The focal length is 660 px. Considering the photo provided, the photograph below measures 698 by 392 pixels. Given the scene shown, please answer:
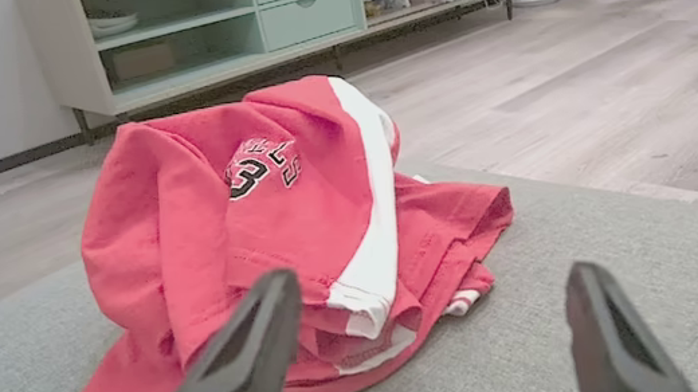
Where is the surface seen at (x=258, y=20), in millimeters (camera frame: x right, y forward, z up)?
(-283, 2197, 557)

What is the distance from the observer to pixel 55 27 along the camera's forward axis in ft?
6.392

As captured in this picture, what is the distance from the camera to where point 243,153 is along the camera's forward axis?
1.137 feet

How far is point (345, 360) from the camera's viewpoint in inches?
11.18

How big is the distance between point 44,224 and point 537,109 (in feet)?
4.203

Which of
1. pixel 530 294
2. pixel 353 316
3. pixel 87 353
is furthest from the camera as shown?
pixel 87 353

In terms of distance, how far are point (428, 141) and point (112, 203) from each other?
4.614 ft

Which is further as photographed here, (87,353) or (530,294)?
(87,353)

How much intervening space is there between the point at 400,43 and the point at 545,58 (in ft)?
2.628

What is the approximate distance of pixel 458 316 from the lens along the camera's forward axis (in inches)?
12.63

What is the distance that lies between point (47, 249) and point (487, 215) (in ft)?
4.432

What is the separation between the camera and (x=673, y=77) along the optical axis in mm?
1850

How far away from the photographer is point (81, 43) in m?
1.892

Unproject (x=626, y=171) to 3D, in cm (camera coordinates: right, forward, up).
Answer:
(57.4, 132.3, 5.2)

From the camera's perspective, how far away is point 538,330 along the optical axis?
0.297m

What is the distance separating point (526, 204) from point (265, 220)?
0.214 meters

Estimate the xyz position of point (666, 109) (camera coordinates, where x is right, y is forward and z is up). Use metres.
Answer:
(0.811, 1.627, 0.223)

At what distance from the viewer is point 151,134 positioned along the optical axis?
0.363 meters

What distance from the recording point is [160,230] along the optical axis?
33.3 centimetres

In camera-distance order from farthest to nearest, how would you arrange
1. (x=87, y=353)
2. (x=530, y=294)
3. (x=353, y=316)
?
(x=87, y=353)
(x=530, y=294)
(x=353, y=316)

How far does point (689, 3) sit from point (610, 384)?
10.427 ft

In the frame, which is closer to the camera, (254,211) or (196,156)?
(254,211)
